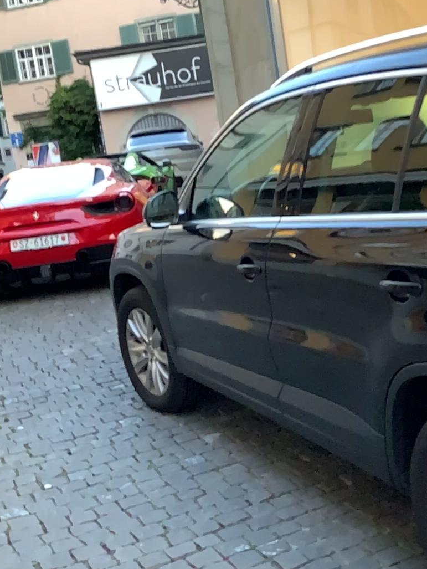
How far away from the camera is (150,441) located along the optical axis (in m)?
4.19

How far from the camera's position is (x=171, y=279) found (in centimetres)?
392

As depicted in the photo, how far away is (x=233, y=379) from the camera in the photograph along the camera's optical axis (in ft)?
11.8

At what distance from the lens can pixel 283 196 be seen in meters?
3.05

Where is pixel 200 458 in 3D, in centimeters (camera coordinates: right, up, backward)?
(-6, -77, -393)

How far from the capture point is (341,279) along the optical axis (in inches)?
105

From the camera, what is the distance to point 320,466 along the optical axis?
3674mm

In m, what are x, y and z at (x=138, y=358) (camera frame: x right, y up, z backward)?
(-0.38, -0.38, -4.57)

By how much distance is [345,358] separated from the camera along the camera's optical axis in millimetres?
2723

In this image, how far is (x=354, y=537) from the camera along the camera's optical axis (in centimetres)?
303

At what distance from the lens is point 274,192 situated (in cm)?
308
